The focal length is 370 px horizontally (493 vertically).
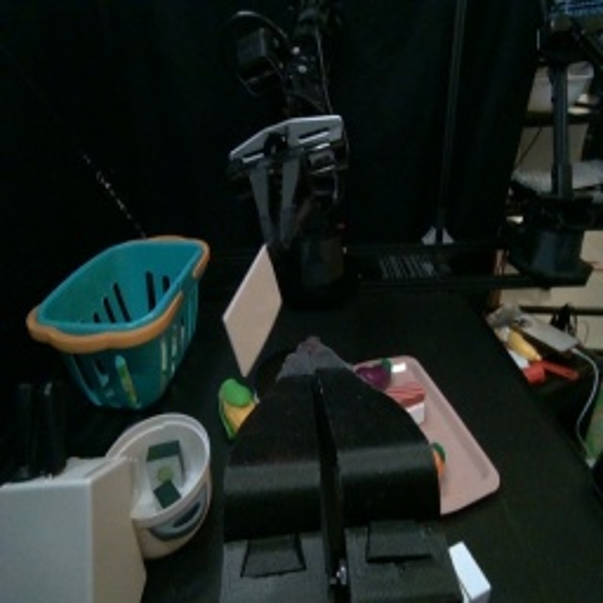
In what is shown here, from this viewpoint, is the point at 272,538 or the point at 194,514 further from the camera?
the point at 194,514

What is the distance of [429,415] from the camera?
498mm

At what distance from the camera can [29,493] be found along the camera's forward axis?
274 mm

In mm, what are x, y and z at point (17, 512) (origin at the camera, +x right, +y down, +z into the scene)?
(-208, 117, 273)

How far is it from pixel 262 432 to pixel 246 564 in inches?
0.90

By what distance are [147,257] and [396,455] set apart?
67.8cm

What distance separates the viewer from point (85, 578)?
0.273m

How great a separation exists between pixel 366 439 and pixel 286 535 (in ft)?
0.075

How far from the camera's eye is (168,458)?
43.2cm

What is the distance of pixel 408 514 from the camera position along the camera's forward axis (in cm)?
7.1

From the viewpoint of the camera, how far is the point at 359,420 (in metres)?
0.088

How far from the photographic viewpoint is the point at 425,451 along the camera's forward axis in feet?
0.244

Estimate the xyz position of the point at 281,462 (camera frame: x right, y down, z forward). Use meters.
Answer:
(-0.003, 0.024, 0.075)

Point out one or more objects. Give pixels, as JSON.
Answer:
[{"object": "cleaver", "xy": [253, 309]}]

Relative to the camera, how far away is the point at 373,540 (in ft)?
0.231

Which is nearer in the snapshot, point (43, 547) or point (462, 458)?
point (43, 547)
